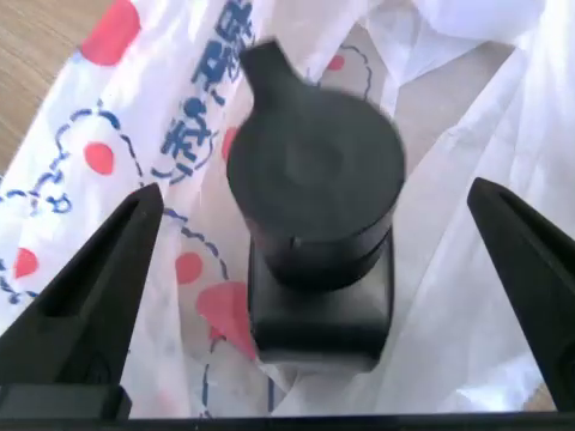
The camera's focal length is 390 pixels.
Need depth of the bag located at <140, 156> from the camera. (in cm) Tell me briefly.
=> Estimated at 13.5 cm.
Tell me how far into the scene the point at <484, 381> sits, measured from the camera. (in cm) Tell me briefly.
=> Roughly 12.0 cm from the viewpoint.
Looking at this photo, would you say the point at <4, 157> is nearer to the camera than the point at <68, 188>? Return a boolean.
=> false
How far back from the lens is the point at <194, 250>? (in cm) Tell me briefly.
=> That's 20.1 cm.
